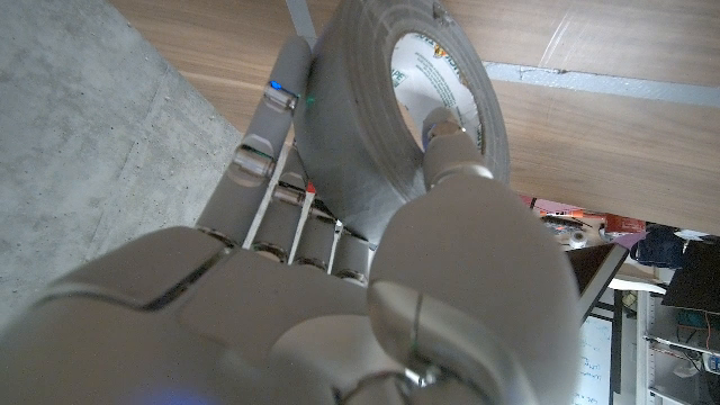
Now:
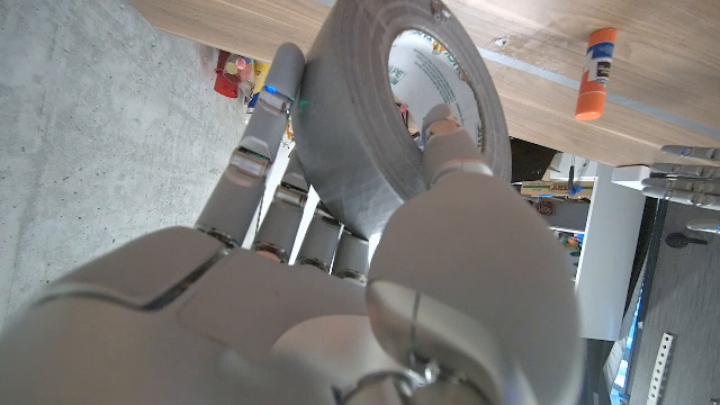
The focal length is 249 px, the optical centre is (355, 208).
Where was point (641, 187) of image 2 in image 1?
out of view
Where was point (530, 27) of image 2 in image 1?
out of view
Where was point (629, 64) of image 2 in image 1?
out of view
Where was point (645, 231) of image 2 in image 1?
out of view
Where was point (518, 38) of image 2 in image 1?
out of view
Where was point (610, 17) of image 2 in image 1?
out of view
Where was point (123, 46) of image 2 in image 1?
[206, 155]
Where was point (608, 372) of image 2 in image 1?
out of view
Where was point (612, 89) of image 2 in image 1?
out of view
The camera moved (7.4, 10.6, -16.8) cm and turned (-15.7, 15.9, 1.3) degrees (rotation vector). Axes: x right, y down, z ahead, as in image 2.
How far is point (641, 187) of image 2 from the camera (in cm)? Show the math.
In image 1: out of view, so can't triangulate
Depth: about 76.6 cm
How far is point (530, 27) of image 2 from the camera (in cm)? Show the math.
In image 1: out of view, so can't triangulate
Depth: about 34.9 cm
